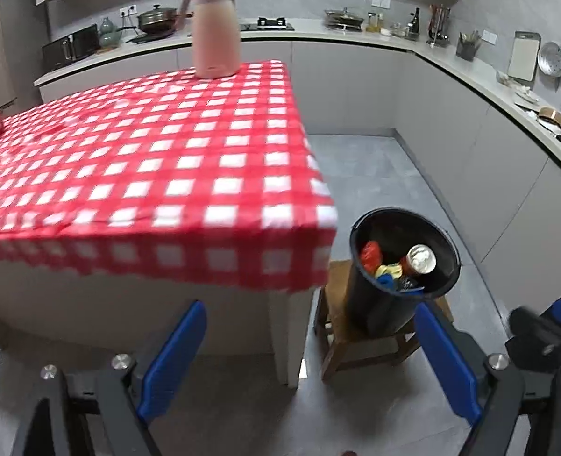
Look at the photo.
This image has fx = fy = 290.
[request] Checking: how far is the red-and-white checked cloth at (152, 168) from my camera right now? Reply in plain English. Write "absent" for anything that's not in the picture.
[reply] 14.7 in, roughly.
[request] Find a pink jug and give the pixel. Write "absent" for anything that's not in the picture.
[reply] (216, 30)
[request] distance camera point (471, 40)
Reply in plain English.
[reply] 56.4 in, roughly.
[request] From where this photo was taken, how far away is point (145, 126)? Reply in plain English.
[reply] The depth is 18.3 in.
